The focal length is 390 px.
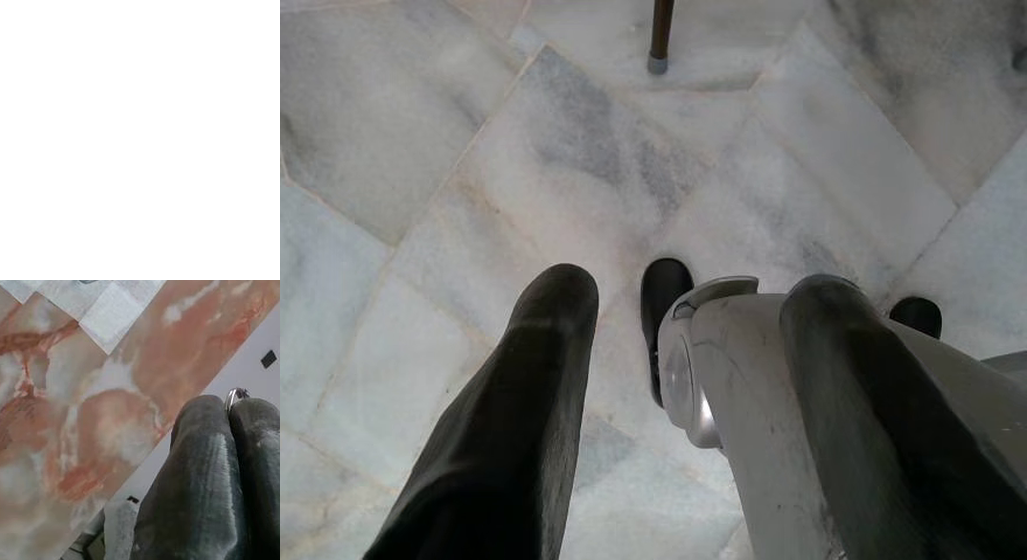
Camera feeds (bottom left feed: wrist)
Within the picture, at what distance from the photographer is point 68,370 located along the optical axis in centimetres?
26.4

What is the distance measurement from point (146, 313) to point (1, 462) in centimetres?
14.3

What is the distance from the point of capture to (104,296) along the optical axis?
0.249m

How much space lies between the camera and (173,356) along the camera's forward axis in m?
0.313

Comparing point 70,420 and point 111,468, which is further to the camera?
point 111,468

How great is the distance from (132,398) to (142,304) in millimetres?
77

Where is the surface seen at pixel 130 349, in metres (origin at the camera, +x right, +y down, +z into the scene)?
(-0.007, -0.052, 0.285)

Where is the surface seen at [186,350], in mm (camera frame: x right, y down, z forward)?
(39, -59, 319)

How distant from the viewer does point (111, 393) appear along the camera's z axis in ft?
0.971

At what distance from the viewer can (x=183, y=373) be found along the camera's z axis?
332 mm

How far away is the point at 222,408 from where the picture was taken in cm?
8.7

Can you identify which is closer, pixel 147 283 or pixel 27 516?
pixel 147 283

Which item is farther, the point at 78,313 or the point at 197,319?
the point at 197,319

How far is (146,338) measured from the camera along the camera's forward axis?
0.287 m

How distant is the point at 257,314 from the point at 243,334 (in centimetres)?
2.3

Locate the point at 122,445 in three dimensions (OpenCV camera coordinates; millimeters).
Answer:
(-15, 22, 334)

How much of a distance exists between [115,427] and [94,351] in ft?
0.242

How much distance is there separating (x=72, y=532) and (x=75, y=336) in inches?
7.22

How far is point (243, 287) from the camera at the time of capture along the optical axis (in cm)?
31.8

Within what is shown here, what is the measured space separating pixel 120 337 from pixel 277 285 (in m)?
0.174

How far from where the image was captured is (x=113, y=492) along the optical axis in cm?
35.9
